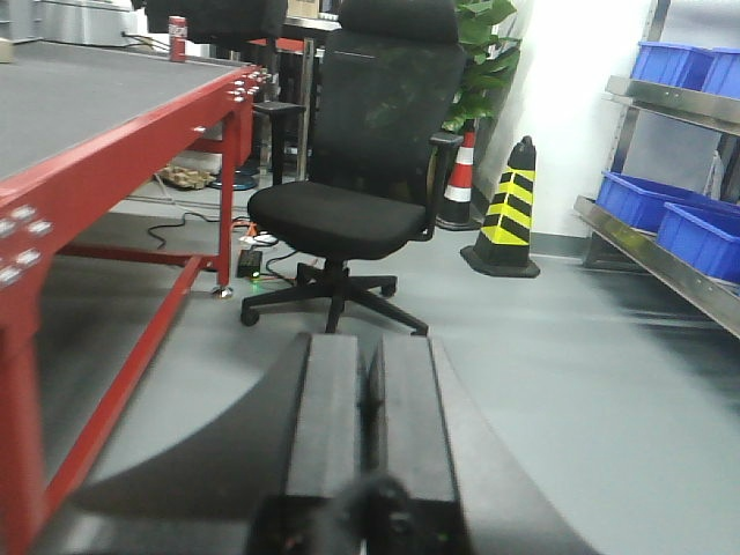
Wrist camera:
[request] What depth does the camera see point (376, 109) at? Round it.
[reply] 6 feet
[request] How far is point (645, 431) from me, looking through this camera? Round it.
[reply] 5 feet
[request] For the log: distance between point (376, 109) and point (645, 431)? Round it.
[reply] 4 feet
